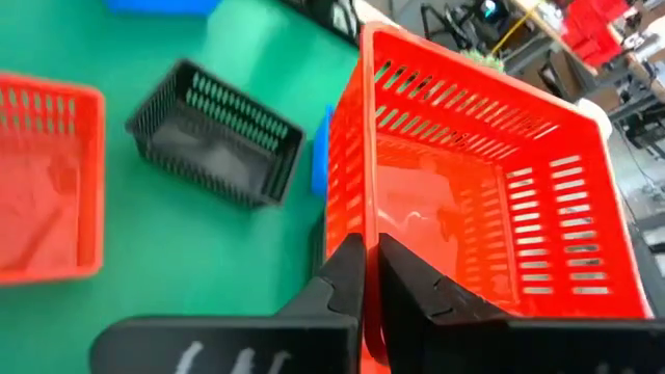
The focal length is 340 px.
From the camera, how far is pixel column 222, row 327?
3.5 centimeters
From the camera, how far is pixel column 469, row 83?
14.6 centimeters
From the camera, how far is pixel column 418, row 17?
300.1 centimeters
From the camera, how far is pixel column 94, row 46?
35.0 centimeters
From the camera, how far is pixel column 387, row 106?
16.2 centimeters
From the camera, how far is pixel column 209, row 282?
31.0 centimeters
